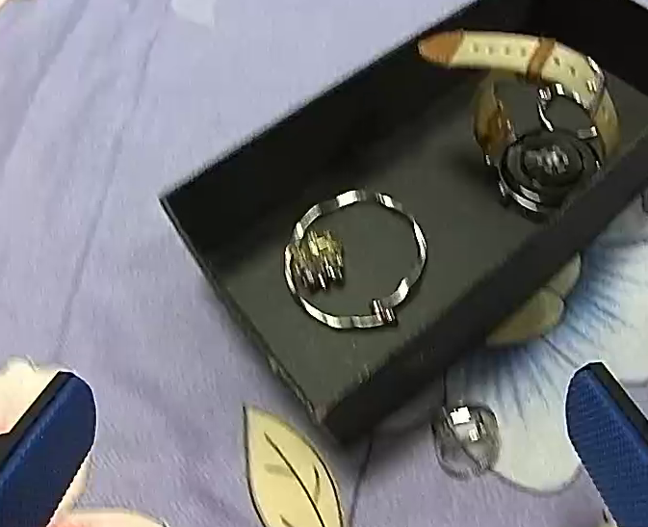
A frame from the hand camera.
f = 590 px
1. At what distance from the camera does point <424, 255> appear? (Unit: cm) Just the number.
20.4
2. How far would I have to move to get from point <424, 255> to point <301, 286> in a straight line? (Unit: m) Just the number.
0.044
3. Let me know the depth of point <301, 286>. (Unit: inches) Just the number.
8.2
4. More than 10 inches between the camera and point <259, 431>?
No.
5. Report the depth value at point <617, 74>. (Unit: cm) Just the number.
23.2
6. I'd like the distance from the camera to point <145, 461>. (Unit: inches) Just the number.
7.0
